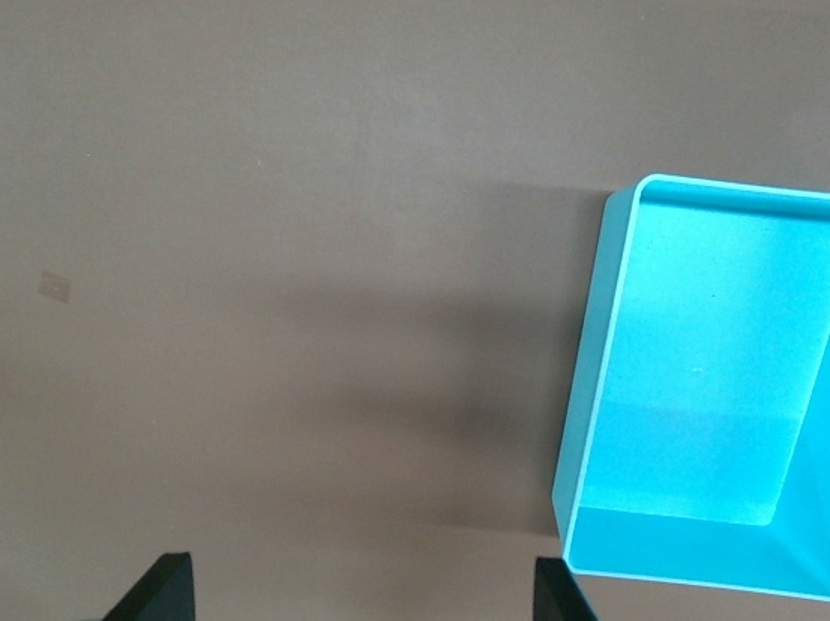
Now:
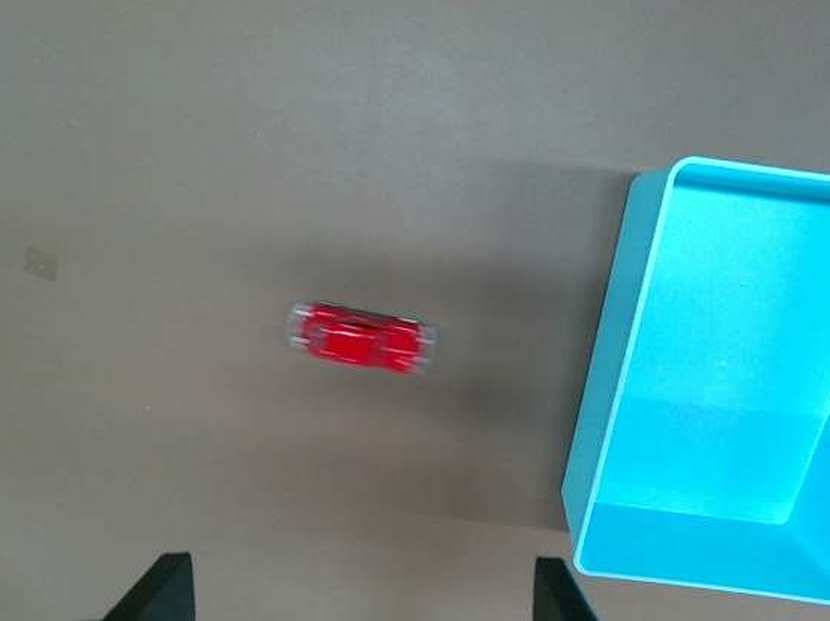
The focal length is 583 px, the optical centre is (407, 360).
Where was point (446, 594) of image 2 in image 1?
[443, 601]
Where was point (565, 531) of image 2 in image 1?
[555, 535]
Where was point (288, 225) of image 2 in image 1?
[286, 247]
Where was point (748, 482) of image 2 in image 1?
[730, 484]
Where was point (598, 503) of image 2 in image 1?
[583, 507]
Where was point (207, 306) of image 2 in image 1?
[210, 325]
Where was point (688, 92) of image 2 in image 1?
[654, 117]
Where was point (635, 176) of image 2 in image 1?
[609, 195]
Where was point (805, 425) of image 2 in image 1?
[781, 427]
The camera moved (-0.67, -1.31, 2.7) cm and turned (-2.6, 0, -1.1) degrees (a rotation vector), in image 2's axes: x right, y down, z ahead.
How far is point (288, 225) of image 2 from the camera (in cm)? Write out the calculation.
Same point in image 1: (286, 247)
Lens distortion: small
Corrected for the turn = (286, 247) rotated by (2.6, 0, 1.1) degrees = (287, 217)
Shift in y = 217 - 225 = -8 px, too small to triangulate
Depth by eye ≈ 49.0 cm
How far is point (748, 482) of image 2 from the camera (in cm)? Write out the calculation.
Same point in image 1: (730, 484)
Lens distortion: small
Corrected for the turn = (730, 484) rotated by (2.6, 0, 1.1) degrees = (725, 463)
Shift in x = 725 - 748 = -23 px
Pixels from centre = 725 - 407 = 318 px
Depth = (focal length * move right - pixels from centre * move ahead) / shift = (583 * (-0.67) - 318 * 2.7) / (-23) = (-390.61 - 858.6) / (-23) = -1249.21 / (-23) = 54.3 cm
